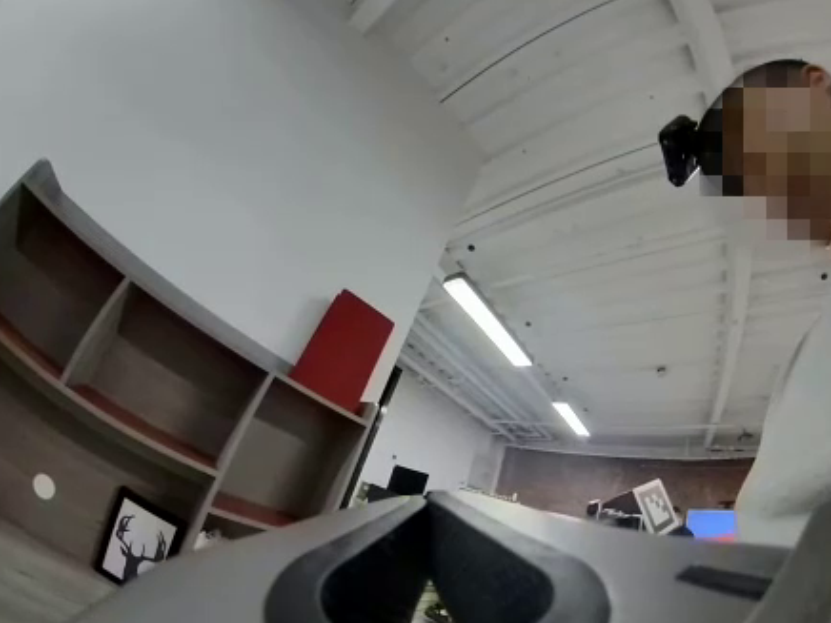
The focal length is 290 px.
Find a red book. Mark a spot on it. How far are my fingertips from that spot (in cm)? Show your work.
Where the fingertips would meet: at (430, 483), depth ≈ 11.0 cm
Red book: at (342, 357), depth ≈ 66.4 cm
Ahead = object depth − fingertip depth = 66.4 − 11.0 = 55.4 cm
Right of the fingertips ≈ -16.9 cm
Down from the fingertips ≈ -4.0 cm
Total distance = √(ahead² + right² + down²) = √(55.4² + (-16.9)² + (-4.0)²) = 58.1 cm
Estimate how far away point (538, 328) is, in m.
2.68
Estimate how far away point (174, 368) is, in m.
0.49
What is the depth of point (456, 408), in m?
5.17
